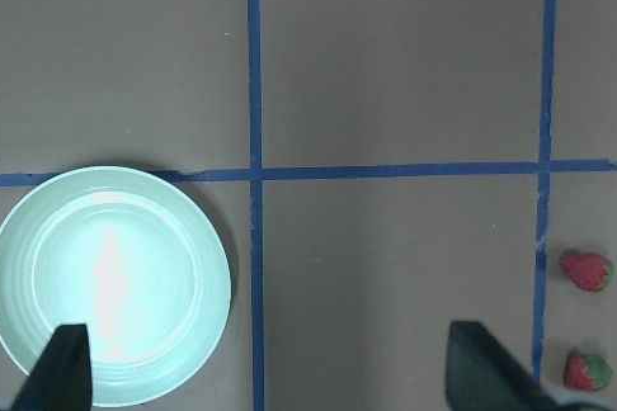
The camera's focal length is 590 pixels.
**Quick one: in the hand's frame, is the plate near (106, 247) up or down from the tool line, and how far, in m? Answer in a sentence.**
It's 0.077 m down.

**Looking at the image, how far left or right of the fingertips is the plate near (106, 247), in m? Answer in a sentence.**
I'd say 0.118 m to the left.

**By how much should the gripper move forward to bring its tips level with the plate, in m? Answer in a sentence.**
The plate is 0.326 m ahead.

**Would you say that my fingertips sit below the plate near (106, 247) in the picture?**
Yes.

